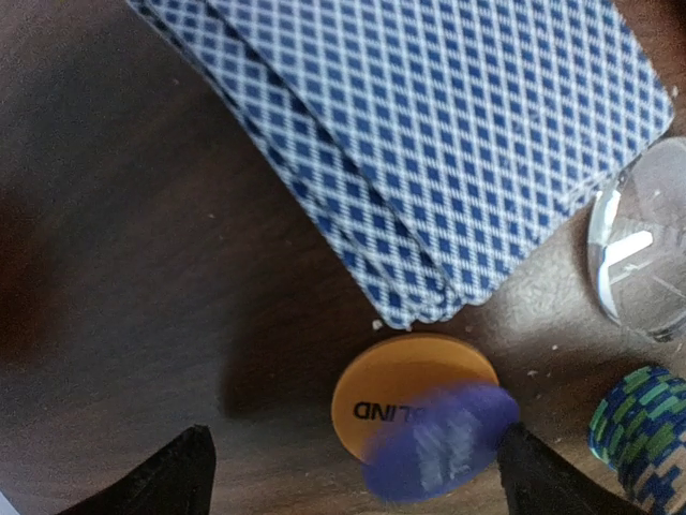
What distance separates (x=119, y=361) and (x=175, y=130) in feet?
0.25

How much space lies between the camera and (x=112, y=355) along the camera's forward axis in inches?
4.00

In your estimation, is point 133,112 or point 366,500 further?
point 366,500

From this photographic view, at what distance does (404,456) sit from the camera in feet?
0.29

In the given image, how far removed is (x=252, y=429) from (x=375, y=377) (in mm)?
46

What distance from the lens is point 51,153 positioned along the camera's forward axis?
86mm

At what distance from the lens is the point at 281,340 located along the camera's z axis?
0.10 metres

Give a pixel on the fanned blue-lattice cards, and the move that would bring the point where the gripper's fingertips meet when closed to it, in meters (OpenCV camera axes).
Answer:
[429,141], offset (0.011, -0.072, -0.041)

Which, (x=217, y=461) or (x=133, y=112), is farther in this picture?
(x=217, y=461)

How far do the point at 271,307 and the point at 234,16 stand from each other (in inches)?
2.71

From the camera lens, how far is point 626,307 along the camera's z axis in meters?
0.09

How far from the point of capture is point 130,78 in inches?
3.12

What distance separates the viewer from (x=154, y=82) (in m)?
0.08

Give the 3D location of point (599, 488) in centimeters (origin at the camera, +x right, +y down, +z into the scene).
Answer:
(5.3, 4.7, 5.4)

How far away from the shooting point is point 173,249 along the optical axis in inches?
3.57

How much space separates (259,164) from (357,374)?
2.32 inches

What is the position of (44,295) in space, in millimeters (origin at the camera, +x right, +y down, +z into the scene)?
(-113, 10, 99)
